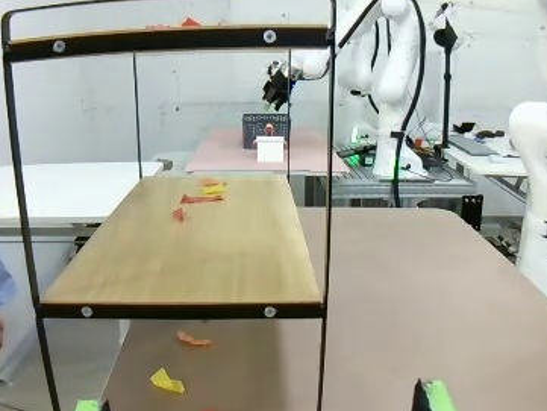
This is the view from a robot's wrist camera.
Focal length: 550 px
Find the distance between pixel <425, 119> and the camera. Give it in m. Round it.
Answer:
2.92 m
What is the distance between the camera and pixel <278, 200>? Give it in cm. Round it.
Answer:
62 cm
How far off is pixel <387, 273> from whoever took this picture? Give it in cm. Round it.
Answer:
83 cm
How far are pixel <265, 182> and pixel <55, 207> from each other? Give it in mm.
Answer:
710 mm
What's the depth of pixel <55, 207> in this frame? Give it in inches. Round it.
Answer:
48 in
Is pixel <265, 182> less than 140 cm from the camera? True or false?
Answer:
true
